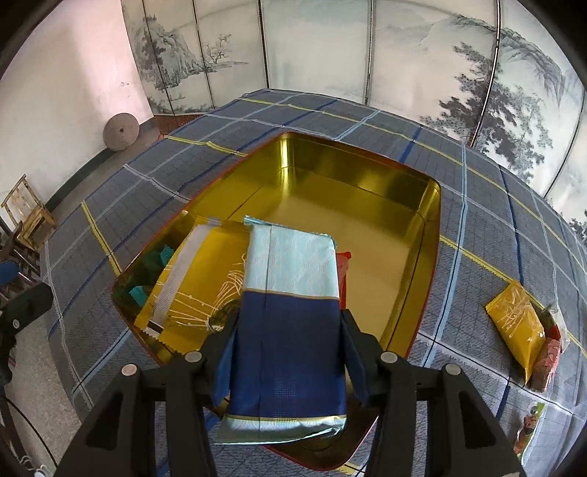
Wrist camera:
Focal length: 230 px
Point x=223, y=200 sits 193 millimetres from the camera.
Comparing point x=303, y=248 with point x=236, y=133, the object at greater depth is point x=236, y=133.
The actual distance between point x=456, y=340 and point x=286, y=67 is close to 1152 millimetres.
The camera is separated from point x=456, y=340 by 133 millimetres.
Point x=189, y=217 is at a depth of 164 millimetres.
